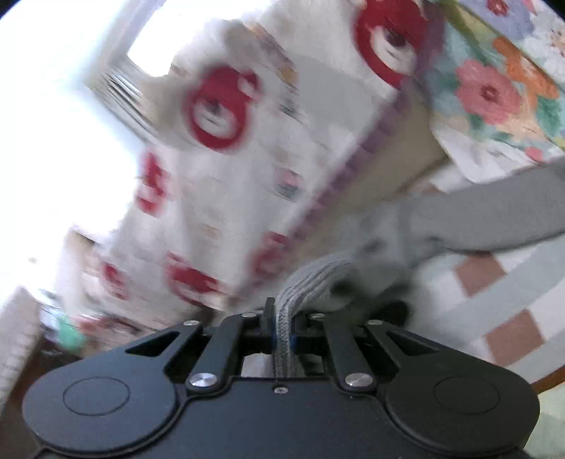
the spot at 417,294 distance to camera = 35.2 cm
the spot at 485,282 distance to camera = 27.5 cm
the spot at 411,211 distance to camera = 46.1 cm
